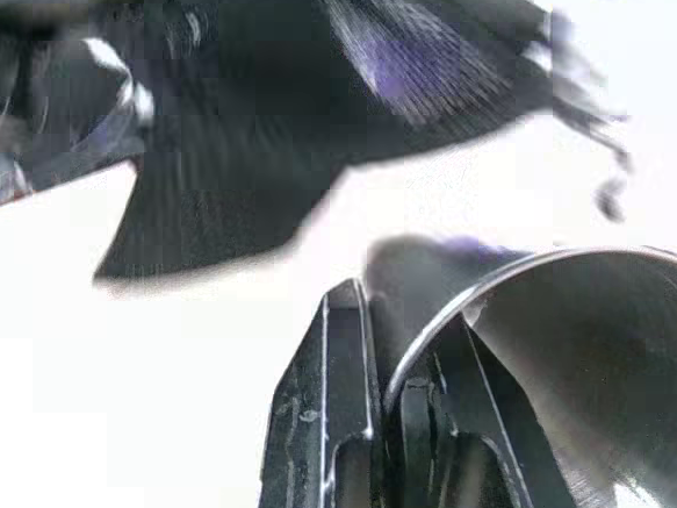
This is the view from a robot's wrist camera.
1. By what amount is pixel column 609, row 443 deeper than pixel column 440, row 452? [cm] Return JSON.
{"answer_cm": 4}
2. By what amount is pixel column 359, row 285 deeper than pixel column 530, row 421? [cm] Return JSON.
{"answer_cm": 2}
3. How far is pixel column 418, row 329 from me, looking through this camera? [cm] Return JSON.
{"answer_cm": 7}
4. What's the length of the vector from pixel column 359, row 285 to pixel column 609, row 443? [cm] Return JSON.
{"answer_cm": 6}
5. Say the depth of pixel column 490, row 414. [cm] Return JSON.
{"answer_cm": 6}
